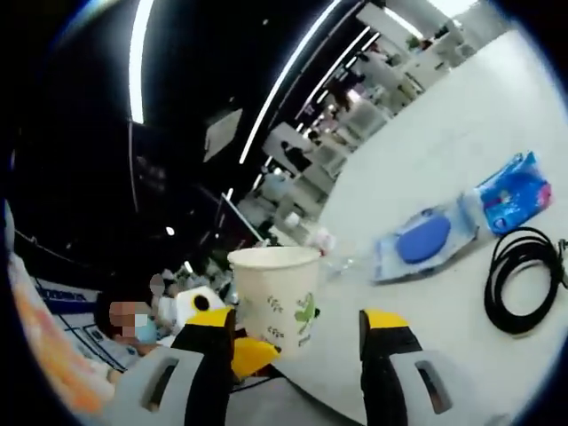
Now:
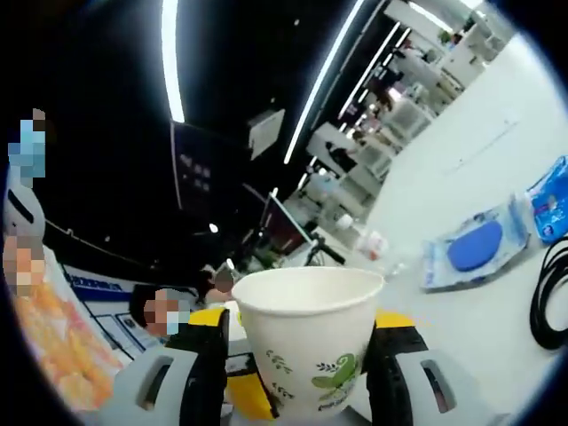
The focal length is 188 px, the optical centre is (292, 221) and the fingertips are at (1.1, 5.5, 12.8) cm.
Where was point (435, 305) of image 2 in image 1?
[385, 297]
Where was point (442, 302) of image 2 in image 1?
[392, 293]
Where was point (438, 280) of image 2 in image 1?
[387, 273]
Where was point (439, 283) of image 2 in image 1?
[388, 275]
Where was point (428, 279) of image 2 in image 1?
[377, 272]
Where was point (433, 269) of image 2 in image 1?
[382, 262]
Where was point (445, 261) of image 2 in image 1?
[394, 254]
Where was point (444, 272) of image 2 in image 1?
[392, 264]
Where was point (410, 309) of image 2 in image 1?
[366, 302]
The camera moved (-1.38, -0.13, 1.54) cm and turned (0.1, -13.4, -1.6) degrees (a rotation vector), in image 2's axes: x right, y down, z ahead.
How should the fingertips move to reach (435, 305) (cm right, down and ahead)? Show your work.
Match in image 1: (385, 297)
Lens distortion: too large to triangulate
Depth ~ 20.4 cm
Right of the camera ~ 21.9 cm
Down from the camera ~ 12.9 cm
From the fingertips = (right, down, depth) - fingertips = (21.9, 12.9, 20.4) - (1.1, 5.5, 12.8) = (20.8, 7.4, 7.6) cm
Between the fingers? no
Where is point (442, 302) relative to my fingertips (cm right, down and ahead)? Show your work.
Match in image 1: (392, 293)
Lens distortion: too large to triangulate
Depth ~ 19.5 cm
Right of the camera ~ 22.5 cm
Down from the camera ~ 12.1 cm
From the fingertips = (right, down, depth) - fingertips = (22.5, 12.1, 19.5) - (1.1, 5.5, 12.8) = (21.4, 6.6, 6.7) cm
Between the fingers? no
